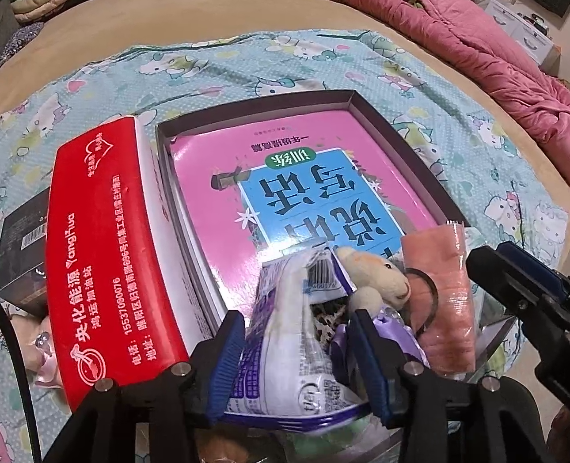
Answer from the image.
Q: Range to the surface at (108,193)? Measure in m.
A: approximately 0.123 meters
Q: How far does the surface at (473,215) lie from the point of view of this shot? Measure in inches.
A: approximately 9.7 inches
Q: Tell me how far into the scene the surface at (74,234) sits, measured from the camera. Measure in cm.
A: approximately 10.9 centimeters
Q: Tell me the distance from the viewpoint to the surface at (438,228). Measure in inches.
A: approximately 6.2 inches
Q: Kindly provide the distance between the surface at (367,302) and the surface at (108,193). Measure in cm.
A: approximately 15.0 centimeters
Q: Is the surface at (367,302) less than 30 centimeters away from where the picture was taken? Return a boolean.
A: true
